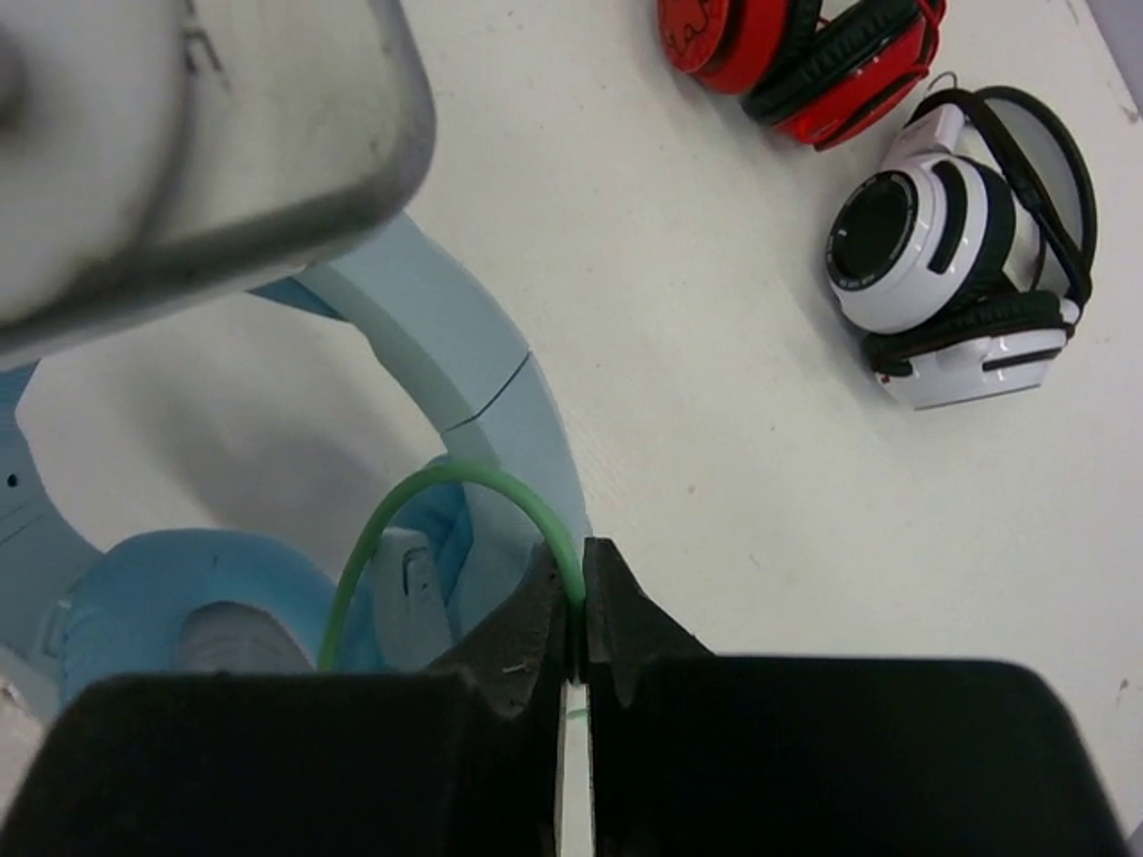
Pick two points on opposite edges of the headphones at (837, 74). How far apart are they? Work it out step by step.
Physical span ~ 12.2 cm
Opposite edges: (693, 74), (926, 74)
Apparent span = 926 - 693 = 233 px
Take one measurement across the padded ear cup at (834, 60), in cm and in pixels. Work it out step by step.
Physical span ~ 2.3 cm
Opposite edges: (817, 38), (845, 74)
Apparent span = sqrt((845 - 817)**2 + (74 - 38)**2) = 46 px
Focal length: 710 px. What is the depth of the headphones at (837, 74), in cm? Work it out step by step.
Depth = focal length * physical span / apparent span = 710 * 12.2 / 233 = 37.2 cm
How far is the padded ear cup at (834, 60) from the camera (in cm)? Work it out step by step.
Depth = focal length * physical span / apparent span = 710 * 2.3 / 46 = 35.5 cm
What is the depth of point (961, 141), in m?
0.38
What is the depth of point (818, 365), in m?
0.43
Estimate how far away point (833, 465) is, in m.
0.44
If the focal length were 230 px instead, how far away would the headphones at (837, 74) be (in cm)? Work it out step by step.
Depth = focal length * physical span / apparent span = 230 * 12.2 / 233 = 12.0 cm
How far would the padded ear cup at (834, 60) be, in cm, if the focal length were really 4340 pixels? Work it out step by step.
Depth = focal length * physical span / apparent span = 4340 * 2.3 / 46 = 217.0 cm
